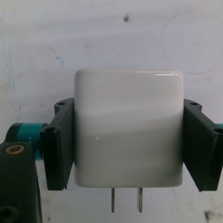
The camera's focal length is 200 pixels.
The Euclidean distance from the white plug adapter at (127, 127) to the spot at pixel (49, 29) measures 10 cm.
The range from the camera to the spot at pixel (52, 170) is 8 cm.
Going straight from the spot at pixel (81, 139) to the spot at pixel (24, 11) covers 12 cm.
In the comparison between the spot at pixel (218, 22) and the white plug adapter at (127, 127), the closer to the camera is the white plug adapter at (127, 127).
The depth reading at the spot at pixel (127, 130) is 9 cm.
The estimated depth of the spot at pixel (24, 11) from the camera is 15 cm.
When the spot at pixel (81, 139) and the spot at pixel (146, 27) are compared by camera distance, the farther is the spot at pixel (146, 27).
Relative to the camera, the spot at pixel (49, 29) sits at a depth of 15 cm.
